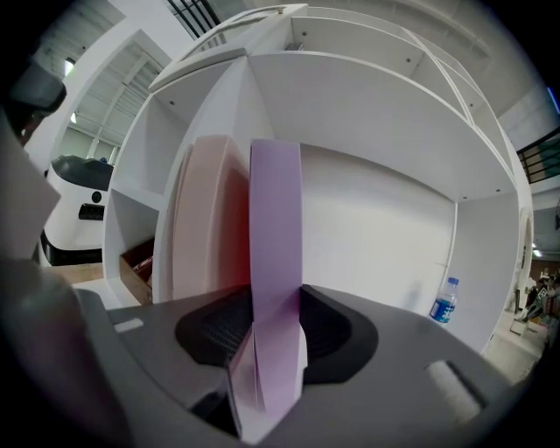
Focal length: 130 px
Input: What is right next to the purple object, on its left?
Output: A pale pink book-like object
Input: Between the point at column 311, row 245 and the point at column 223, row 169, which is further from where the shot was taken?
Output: The point at column 311, row 245 is further.
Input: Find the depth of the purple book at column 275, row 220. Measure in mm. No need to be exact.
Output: 96 millimetres or so.
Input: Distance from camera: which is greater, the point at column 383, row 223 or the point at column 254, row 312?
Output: Probably the point at column 383, row 223.
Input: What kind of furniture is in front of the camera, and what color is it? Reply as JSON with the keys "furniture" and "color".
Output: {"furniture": "shelving unit", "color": "white"}
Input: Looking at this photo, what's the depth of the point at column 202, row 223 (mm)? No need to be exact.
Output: Estimated at 95 millimetres.
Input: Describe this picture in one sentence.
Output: A gripper with dark fingertips is at a slim purple book-like object, beside a pale pink one in a white shelving unit, with a small bottle off to the right.
